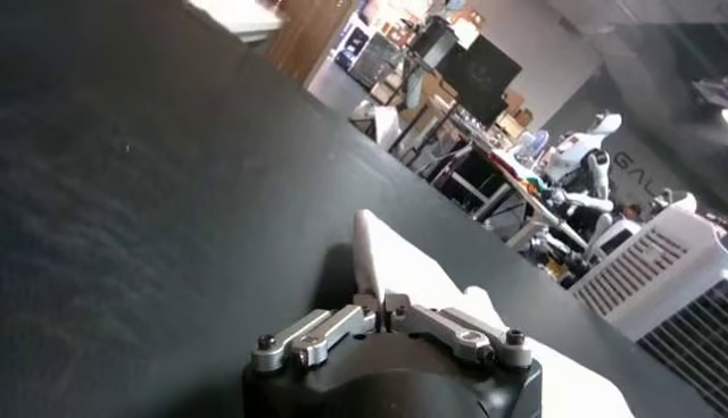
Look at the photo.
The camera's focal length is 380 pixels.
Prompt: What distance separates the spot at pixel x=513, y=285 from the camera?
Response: 20.0 in

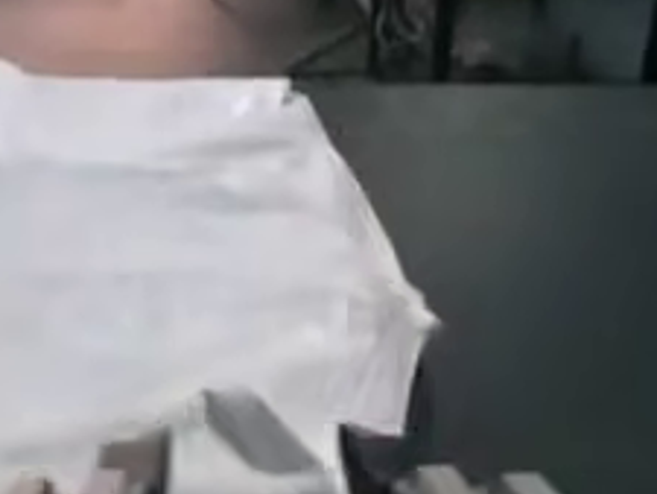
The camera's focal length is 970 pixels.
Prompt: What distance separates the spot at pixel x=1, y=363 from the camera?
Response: 12.4 in

